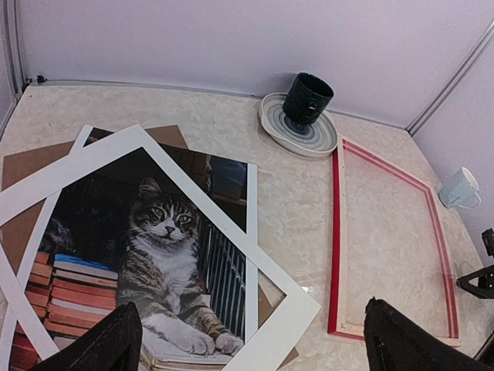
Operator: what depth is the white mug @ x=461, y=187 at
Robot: 58.2 cm
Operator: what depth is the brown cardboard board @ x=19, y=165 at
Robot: 30.3 cm
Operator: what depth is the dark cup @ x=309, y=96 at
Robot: 51.4 cm
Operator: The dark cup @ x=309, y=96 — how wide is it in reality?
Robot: 8.2 cm
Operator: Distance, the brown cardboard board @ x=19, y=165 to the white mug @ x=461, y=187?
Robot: 96.0 cm
